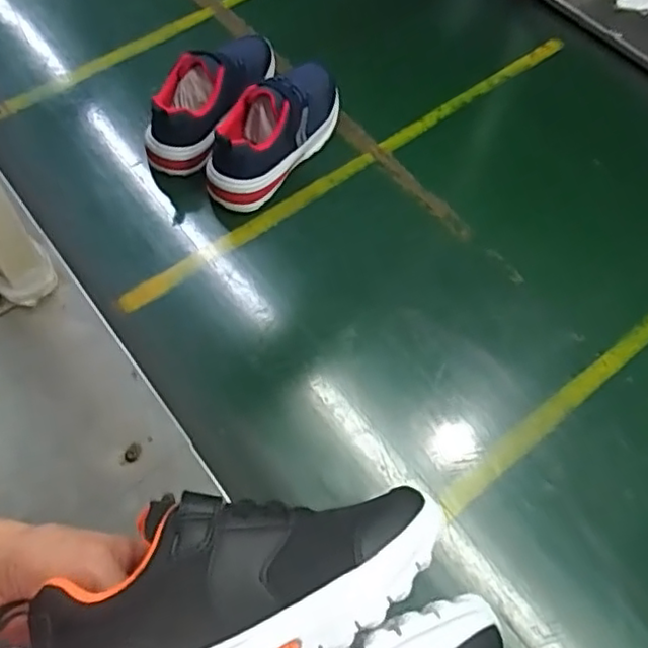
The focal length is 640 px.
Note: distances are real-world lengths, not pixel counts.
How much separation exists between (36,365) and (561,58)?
0.84m

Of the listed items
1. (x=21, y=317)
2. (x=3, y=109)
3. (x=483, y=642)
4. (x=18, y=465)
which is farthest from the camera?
(x=3, y=109)

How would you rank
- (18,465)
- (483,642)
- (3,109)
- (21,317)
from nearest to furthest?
(483,642) < (18,465) < (21,317) < (3,109)

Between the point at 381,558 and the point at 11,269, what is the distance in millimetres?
449

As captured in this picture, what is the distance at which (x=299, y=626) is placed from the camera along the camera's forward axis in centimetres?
33.1

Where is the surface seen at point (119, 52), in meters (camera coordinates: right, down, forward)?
(-0.295, -0.393, 0.866)

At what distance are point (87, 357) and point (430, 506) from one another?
0.39 m

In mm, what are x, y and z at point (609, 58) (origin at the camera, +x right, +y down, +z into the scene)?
(408, -386, 935)

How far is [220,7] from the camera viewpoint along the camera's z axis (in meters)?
0.91

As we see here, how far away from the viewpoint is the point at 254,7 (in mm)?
945

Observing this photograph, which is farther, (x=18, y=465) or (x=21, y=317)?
(x=21, y=317)

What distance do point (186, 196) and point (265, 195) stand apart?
0.11 meters

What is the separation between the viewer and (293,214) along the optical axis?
2.481 ft

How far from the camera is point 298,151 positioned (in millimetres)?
761

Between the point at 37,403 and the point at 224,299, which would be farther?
the point at 224,299

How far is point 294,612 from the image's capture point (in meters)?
0.33

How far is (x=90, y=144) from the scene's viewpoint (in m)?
0.77

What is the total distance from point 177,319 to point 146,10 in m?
0.65

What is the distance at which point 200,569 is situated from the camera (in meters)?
0.33

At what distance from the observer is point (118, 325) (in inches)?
26.79

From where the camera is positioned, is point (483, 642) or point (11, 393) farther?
point (11, 393)

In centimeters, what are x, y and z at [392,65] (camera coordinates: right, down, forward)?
(10.8, -41.8, 101.0)

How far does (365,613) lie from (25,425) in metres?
0.40
